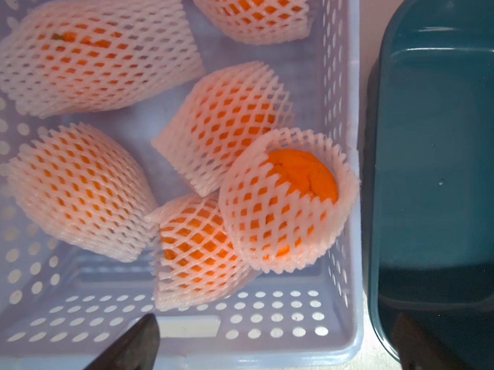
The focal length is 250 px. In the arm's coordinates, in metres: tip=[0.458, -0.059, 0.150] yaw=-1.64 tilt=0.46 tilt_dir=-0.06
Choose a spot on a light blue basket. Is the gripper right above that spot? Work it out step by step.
Light blue basket: pixel (46, 301)
Where the gripper would land: (277, 245)
Offset right in the picture ≈ -0.190 m
Offset up in the picture ≈ -0.035 m
Picture right, in the arm's axes = (cos(yaw), sin(yaw)) = (cos(-1.64), sin(-1.64)) = (-0.069, -0.998)
Picture up, in the arm's axes = (-sin(yaw), cos(yaw)) = (0.998, -0.069)
Move = offset right * picture right + offset up * picture up = -0.190 * (-0.069, -0.998) + (-0.035) * (0.998, -0.069) = (-0.022, 0.192) m
Goal = tip + move = (0.458, -0.059) + (-0.022, 0.192) = (0.436, 0.133) m
Distance to move = sqrt((-0.022)^2 + 0.192^2) = 0.193 m
Lined up (within 0.02 m)? 0.193 >= 0.02, so no
